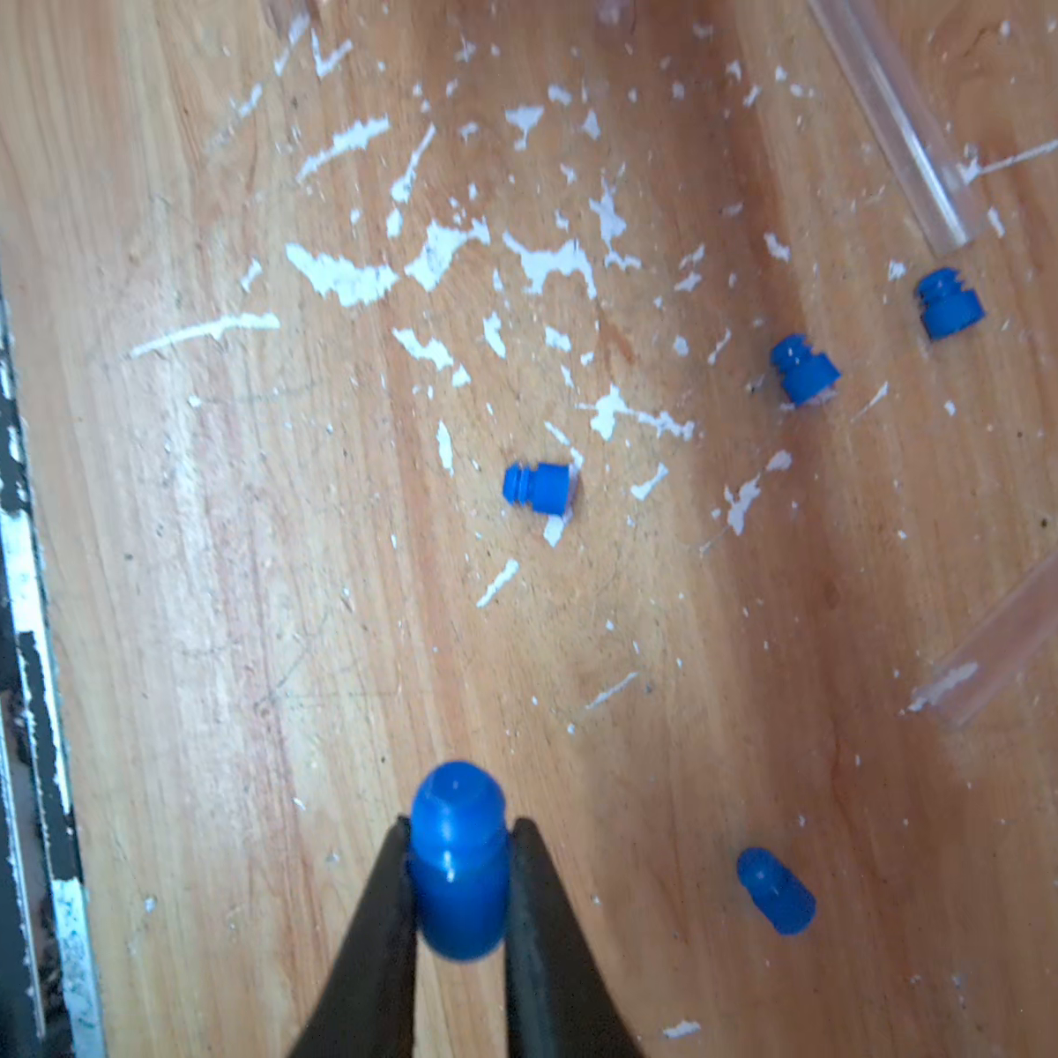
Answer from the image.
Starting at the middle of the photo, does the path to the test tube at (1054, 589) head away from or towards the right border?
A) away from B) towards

B

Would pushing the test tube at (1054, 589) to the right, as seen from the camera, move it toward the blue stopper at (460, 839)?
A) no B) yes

A

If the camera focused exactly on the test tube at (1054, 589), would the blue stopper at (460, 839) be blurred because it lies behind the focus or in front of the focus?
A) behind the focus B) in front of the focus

B

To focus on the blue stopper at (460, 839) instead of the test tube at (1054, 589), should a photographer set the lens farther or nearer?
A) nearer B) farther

A

